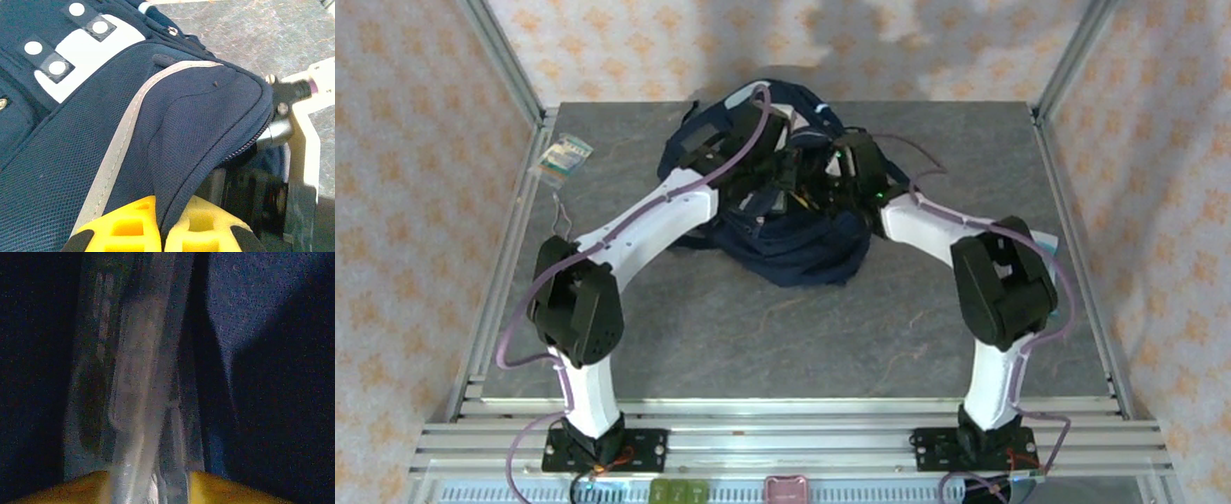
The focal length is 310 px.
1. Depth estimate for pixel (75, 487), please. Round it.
Maybe 8 cm.
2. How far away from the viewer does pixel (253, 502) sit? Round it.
Depth: 7 cm.
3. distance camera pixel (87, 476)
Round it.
About 8 cm.
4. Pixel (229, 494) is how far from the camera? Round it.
8 cm, roughly.
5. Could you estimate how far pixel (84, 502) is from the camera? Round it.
Its depth is about 7 cm.
